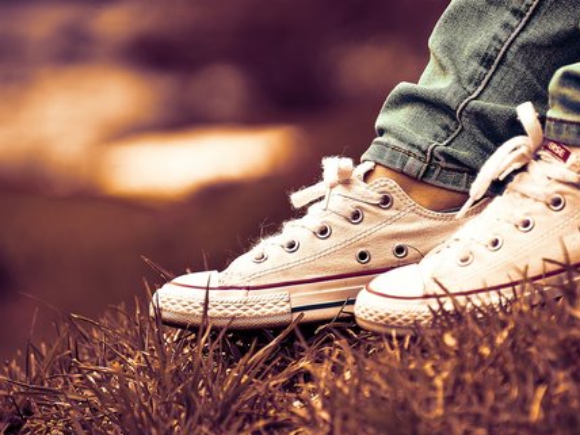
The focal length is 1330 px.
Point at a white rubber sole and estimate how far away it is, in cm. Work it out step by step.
Position in the image: (259, 302)
Opposite edges: (151, 311), (386, 270)
Size in pixels = √((386 - 151)² + (311 - 270)²) = 239 px
Actual size ≈ 14.1 cm
Depth = focal length · actual size / size in pixels = 1330 · 14.1 / 239 = 78.5 cm
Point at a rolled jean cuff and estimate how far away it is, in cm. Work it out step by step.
Position in the image: (419, 166)
Opposite edges: (367, 149), (470, 183)
Size in pixels = √((470 - 367)² + (183 - 149)²) = 108 px
Actual size ≈ 6.5 cm
Depth = focal length · actual size / size in pixels = 1330 · 6.5 / 108 = 80.0 cm
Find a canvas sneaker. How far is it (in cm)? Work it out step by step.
Position in the image: (313, 255)
Opposite edges: (164, 320), (481, 206)
Size in pixels = √((481 - 164)² + (320 - 206)²) = 337 px
Actual size ≈ 20.0 cm
Depth = focal length · actual size / size in pixels = 1330 · 20.0 / 337 = 78.9 cm
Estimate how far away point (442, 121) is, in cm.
80.2
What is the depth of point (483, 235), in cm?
73.9
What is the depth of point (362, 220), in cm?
79.1
